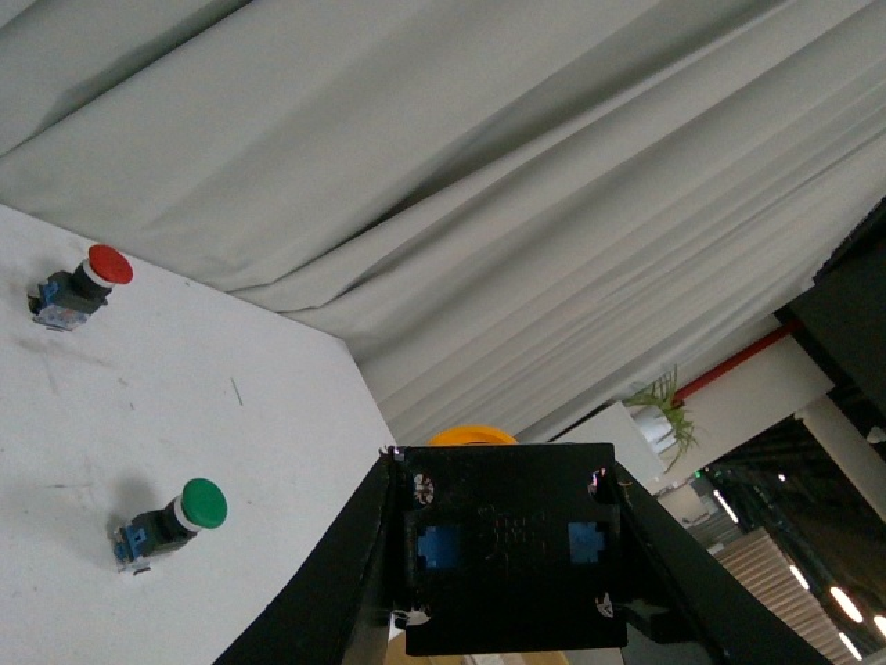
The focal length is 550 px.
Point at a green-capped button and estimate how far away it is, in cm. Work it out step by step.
Position in the image: (204, 504)
Endpoints: (204, 478), (204, 527)
Size in the image = 527 - 478 = 49 px
Physical size ≈ 3.5 cm
Depth = focal length × physical size / size in the image = 550 × 3.5 / 49 = 39.3 cm
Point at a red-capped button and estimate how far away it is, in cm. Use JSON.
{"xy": [108, 263], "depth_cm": 44.3}
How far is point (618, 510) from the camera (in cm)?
8.5
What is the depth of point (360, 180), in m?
0.63
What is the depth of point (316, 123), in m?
0.54
